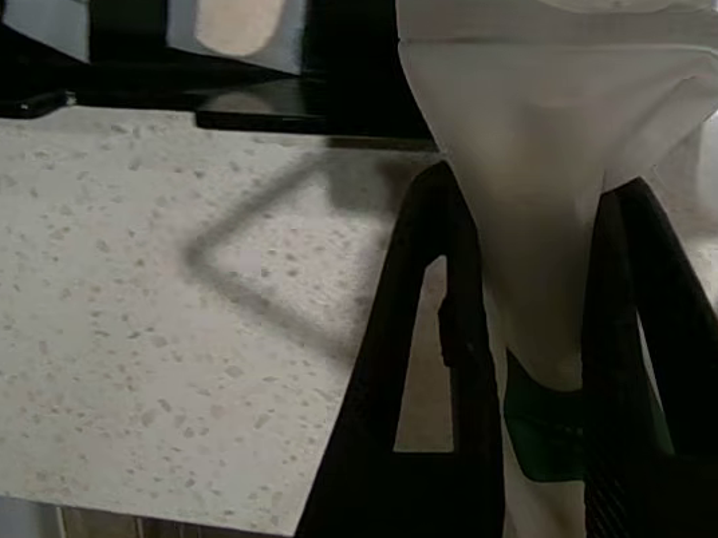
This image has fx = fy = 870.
* **camera range to point x=186, y=260:** 290 millimeters
* **distance camera to point x=185, y=70:** 246 millimeters
* **range to point x=59, y=221:** 297 millimeters
* **point x=178, y=420 depth estimate:** 315 millimeters
* **sensor-to-point x=206, y=262 distance:** 289 millimeters
* **point x=259, y=511 distance from lens:** 321 millimeters
